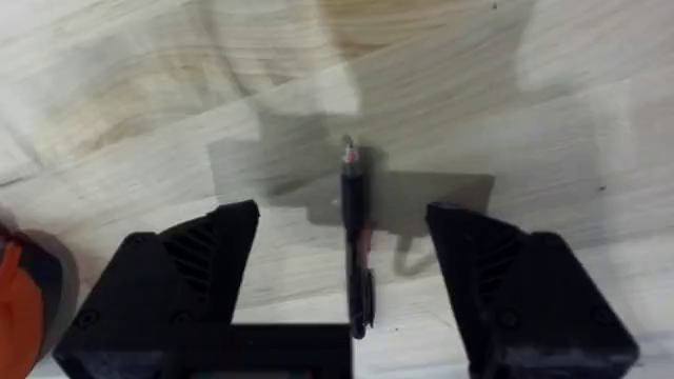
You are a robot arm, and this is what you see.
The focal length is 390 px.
Of the surface at (380, 331) and the surface at (567, 58), the shallower in depth is the surface at (567, 58).
Of the surface at (263, 157) and the surface at (272, 53), the more remote from the camera is the surface at (263, 157).
Depth-wise, the surface at (277, 304) exceeds the surface at (298, 214) by 4.6cm.
